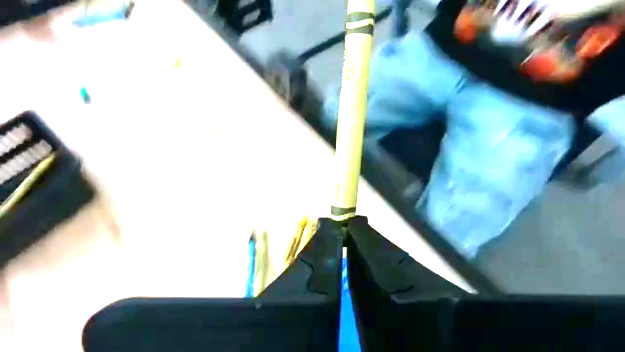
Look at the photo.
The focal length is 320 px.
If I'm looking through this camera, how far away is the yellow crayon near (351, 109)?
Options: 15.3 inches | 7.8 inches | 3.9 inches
3.9 inches
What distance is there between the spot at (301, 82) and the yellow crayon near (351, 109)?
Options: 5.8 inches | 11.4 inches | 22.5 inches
11.4 inches
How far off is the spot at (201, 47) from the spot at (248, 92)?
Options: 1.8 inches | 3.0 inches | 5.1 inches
5.1 inches
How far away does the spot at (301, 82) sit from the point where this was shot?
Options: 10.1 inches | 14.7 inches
14.7 inches
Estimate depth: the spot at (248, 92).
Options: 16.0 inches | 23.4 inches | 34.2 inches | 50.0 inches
16.0 inches
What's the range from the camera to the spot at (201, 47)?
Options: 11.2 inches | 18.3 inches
18.3 inches
